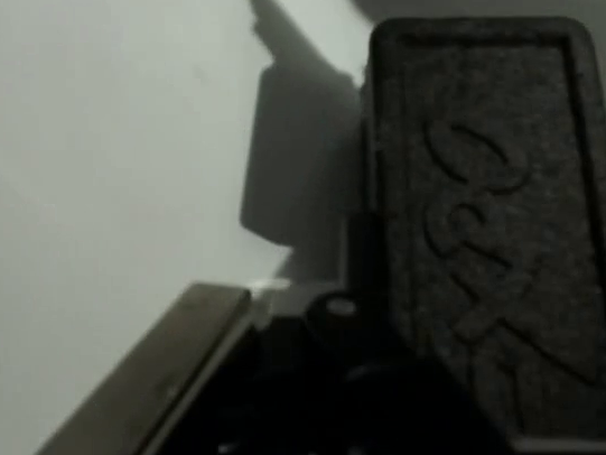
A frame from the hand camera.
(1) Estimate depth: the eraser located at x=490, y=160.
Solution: About 159 millimeters.
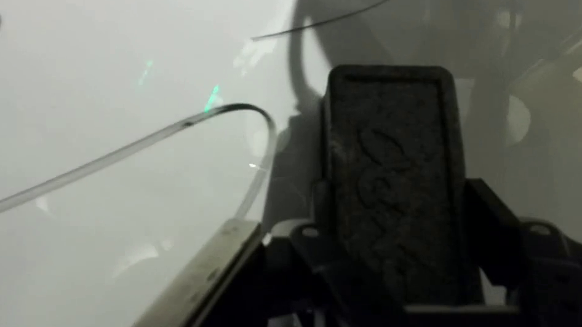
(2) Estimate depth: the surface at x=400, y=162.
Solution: About 157 millimeters.
